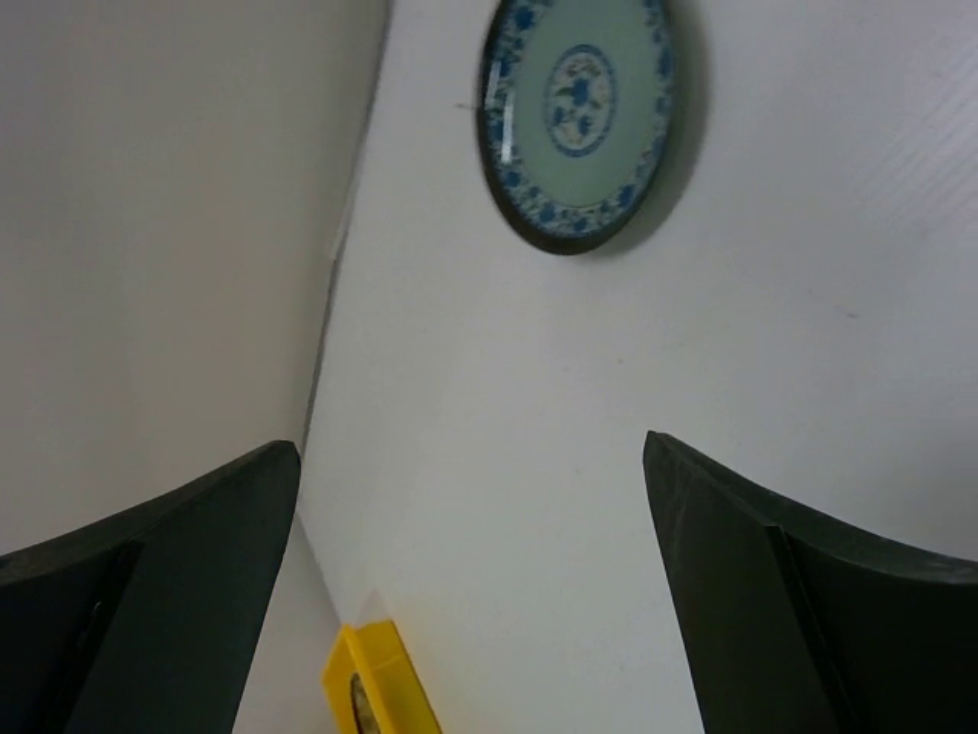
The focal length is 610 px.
From the tips of the fingers, how far forward along the approach axis is the plate near <575, 77>? I need it in centimeters. Answer in JSON. -> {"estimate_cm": 22.9}
Lateral offset direction of the plate near <575, 77> relative to the TCP: left or right? Answer in JSON. -> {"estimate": "right"}
